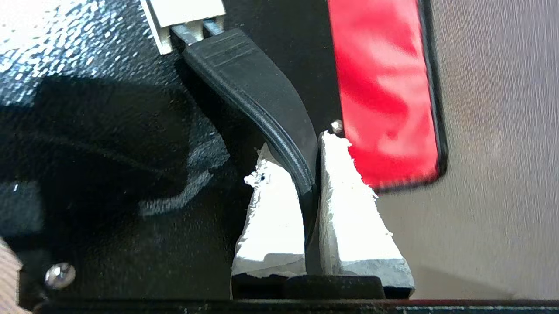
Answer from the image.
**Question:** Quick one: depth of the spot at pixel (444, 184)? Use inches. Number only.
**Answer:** 13.3

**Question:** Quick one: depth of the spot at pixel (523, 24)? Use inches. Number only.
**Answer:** 8.6

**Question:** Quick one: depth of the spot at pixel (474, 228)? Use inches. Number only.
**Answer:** 13.3

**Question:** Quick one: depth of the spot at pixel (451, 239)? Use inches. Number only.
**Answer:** 14.7

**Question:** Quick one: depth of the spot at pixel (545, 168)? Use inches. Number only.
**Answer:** 10.0

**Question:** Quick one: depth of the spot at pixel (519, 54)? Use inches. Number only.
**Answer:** 9.0

